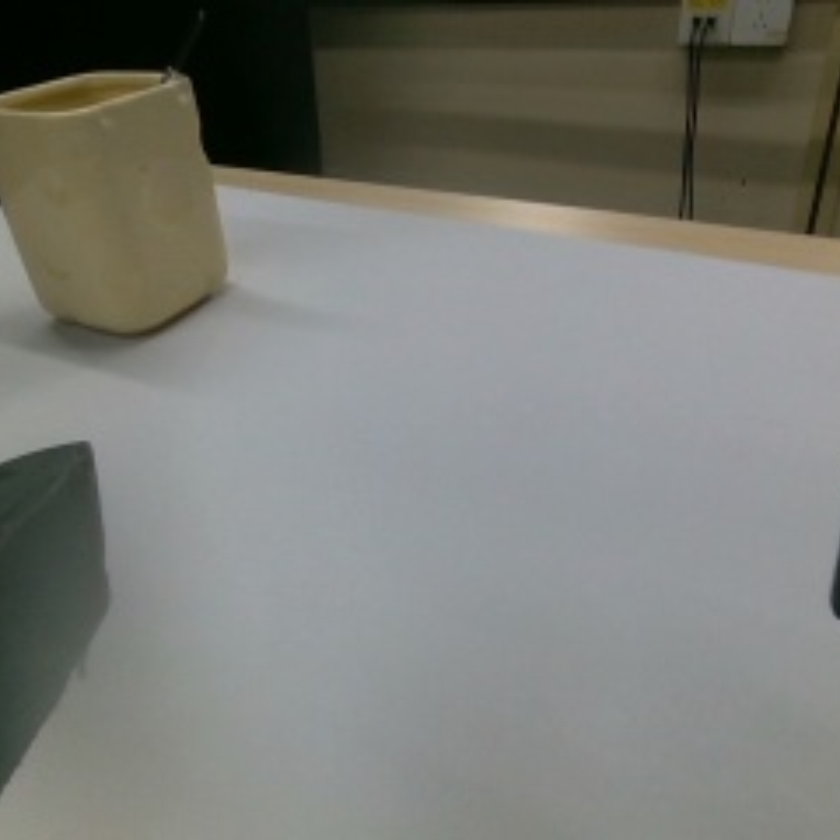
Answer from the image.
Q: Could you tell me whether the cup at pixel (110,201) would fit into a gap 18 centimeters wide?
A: yes
